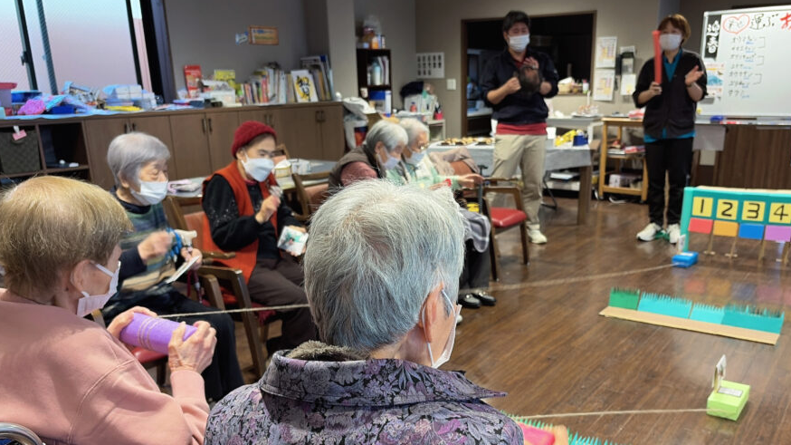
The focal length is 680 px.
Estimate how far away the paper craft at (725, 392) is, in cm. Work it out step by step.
Endpoints: (725, 355), (710, 416)
True span ≈ 25.0 cm
Apparent span = √((725 − 710)² + (416 − 355)²) = 63 px
Distance from the camera = focal length × true span / apparent span = 680 × 25.0 / 63 = 269.8 cm
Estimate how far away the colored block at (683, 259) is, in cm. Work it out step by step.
Endpoints: (671, 260), (698, 259)
True span ≈ 18.9 cm
Apparent span = √((698 − 671)² + (260 − 259)²) = 27 px
Distance from the camera = focal length × true span / apparent span = 680 × 18.9 / 27 = 476.0 cm
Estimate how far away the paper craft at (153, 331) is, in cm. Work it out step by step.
Endpoints: (119, 338), (197, 329)
True span ≈ 13.8 cm
Apparent span = √((197 − 119)² + (338 − 329)²) = 79 px
Distance from the camera = focal length × true span / apparent span = 680 × 13.8 / 79 = 118.8 cm
